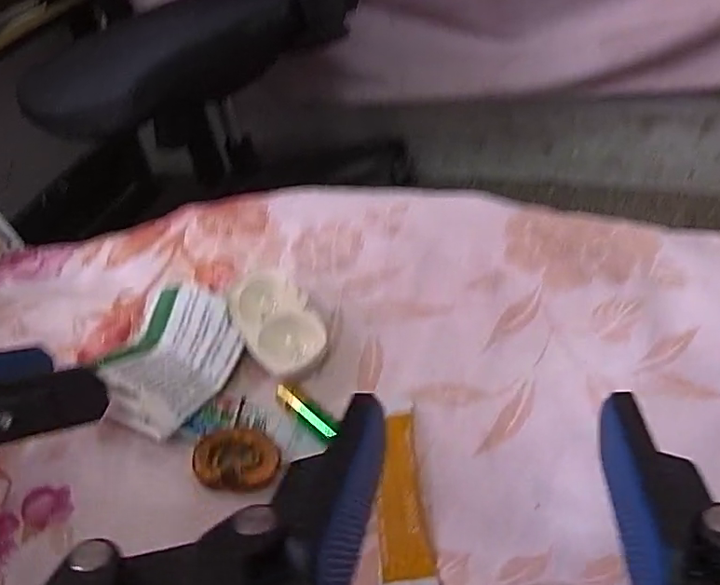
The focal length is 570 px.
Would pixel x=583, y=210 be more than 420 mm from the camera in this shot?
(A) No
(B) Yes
(B)
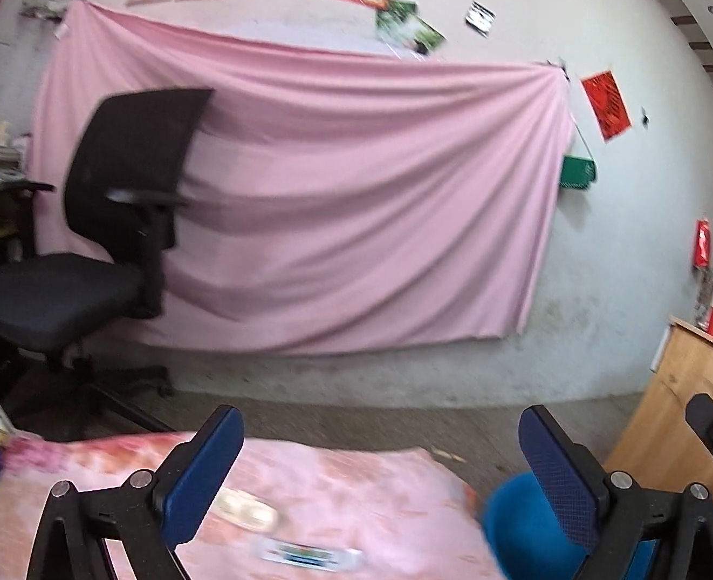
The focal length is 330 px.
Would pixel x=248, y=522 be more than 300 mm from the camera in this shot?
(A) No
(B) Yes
(A)
